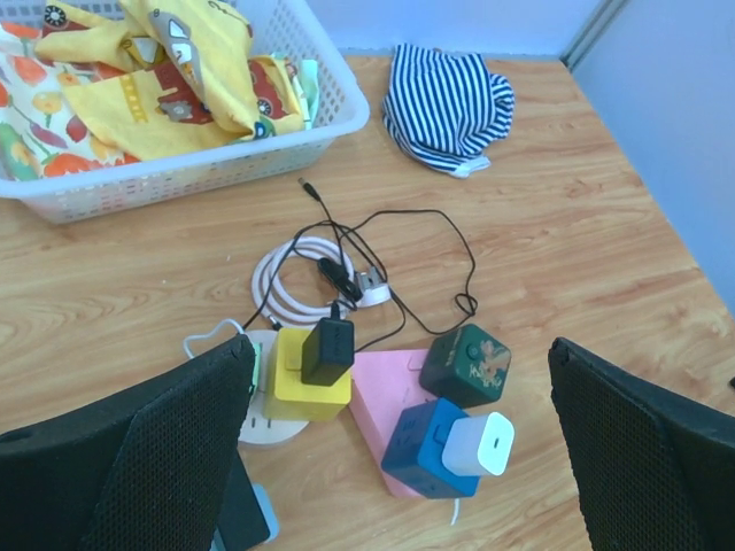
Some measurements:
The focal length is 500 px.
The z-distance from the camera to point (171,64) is 52.6 cm.
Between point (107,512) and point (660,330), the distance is 71.7 cm.
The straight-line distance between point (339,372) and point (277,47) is 42.3 cm.
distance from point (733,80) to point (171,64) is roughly 76.7 cm
